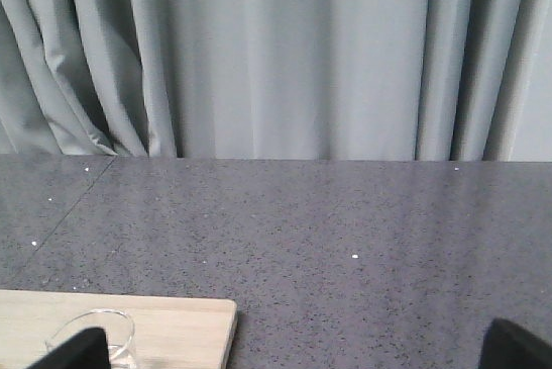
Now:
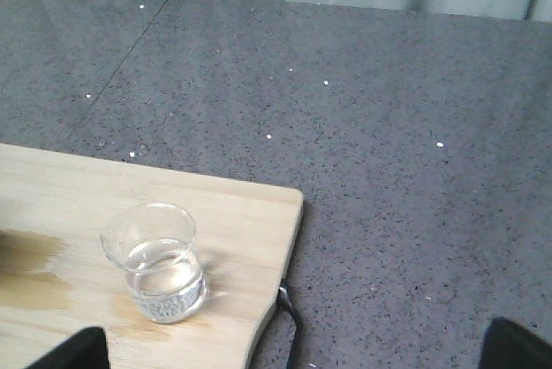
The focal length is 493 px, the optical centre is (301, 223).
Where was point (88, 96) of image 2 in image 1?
[34, 243]
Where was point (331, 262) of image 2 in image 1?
[266, 361]
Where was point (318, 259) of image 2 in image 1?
[253, 360]
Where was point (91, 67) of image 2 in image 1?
[38, 219]
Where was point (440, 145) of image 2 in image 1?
[355, 256]
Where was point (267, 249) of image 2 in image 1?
[204, 352]
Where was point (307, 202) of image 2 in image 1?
[241, 312]
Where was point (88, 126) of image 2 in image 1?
[32, 268]
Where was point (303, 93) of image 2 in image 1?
[234, 225]
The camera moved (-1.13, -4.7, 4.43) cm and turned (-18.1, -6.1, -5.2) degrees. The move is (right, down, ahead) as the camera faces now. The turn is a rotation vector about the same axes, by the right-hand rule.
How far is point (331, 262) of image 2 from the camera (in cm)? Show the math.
In image 1: (266, 361)
Lens distortion: small
With the camera's turn undone = (266, 361) rotated by (18.1, 6.1, 5.2) degrees = (314, 201)
Shift in y = 201 − 262 = -61 px
Pixels from centre = 201 − 223 = -22 px
Depth = (focal length × move down − pixels from centre × move ahead) ÷ shift = (493 × (-4.7) − (-22) × 4.43) ÷ (-61) = (-2317.1 − (-97.46)) ÷ (-61) = -2219.64 ÷ (-61) = 36.4 cm
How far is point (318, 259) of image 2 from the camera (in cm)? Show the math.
In image 1: (253, 360)
Lens distortion: small
With the camera's turn undone = (253, 360) rotated by (18.1, 6.1, 5.2) degrees = (302, 198)
Shift in y = 198 − 259 = -61 px
Pixels from centre = 198 − 223 = -25 px
Depth = (focal length × move down − pixels from centre × move ahead) ÷ shift = (493 × (-4.7) − (-25) × 4.43) ÷ (-61) = (-2317.1 − (-110.75)) ÷ (-61) = -2206.35 ÷ (-61) = 36.2 cm
